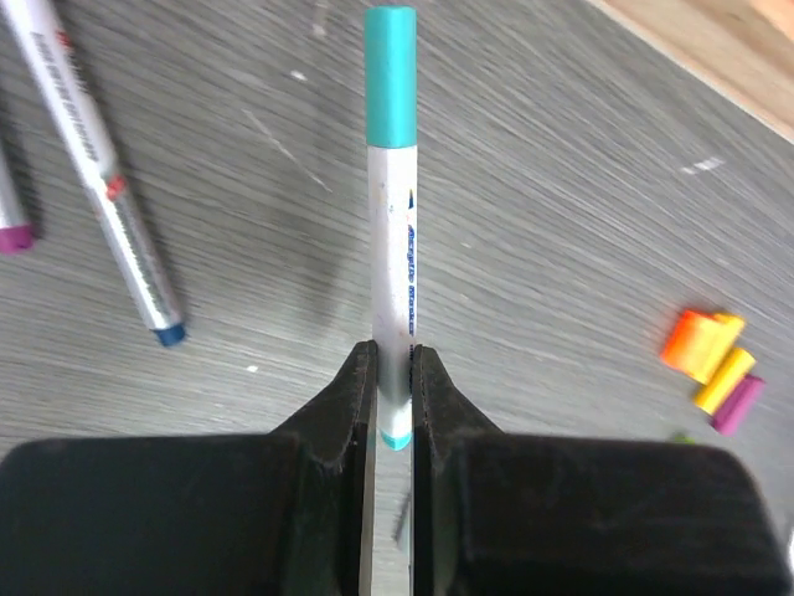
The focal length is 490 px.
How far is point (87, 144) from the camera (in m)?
0.128
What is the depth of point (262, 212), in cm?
16.0
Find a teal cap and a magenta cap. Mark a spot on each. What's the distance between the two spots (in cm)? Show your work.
Teal cap: at (390, 25), depth ≈ 10.1 cm
Magenta cap: at (735, 409), depth ≈ 30.1 cm
Difference in the image plane ≈ 24.7 cm
Depth difference = 30.1 − 10.1 = 20.0 cm
Total distance = √(difference in the image plane² + depth difference²) = √(24.7² + 20.0²) = 31.8 cm
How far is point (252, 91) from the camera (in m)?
0.146
